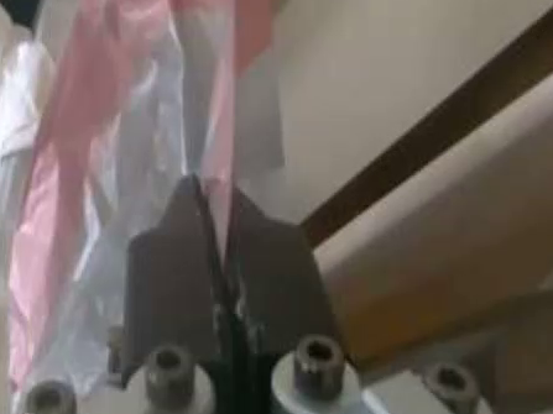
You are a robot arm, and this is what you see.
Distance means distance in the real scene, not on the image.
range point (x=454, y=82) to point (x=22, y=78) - 43 cm.
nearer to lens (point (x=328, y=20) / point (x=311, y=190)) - Point (x=328, y=20).
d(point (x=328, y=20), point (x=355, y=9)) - 2 cm.
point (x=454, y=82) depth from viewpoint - 44 cm.
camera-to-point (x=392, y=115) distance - 47 cm.
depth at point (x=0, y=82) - 64 cm.
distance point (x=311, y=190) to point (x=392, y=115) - 9 cm.
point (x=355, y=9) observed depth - 40 cm.
